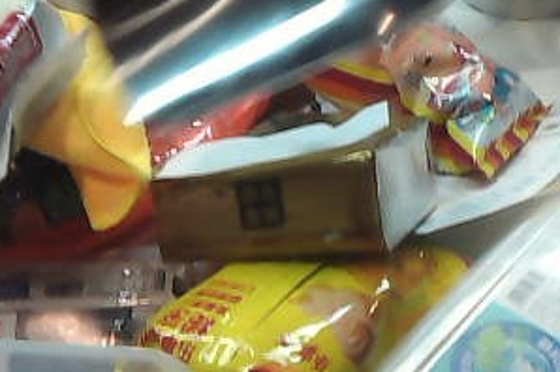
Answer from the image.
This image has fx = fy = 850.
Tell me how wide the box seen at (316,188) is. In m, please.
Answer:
That'd be about 0.065 metres.
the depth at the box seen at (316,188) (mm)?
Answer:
About 438 millimetres.
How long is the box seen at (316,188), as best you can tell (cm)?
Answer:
Around 15.4 centimetres long.
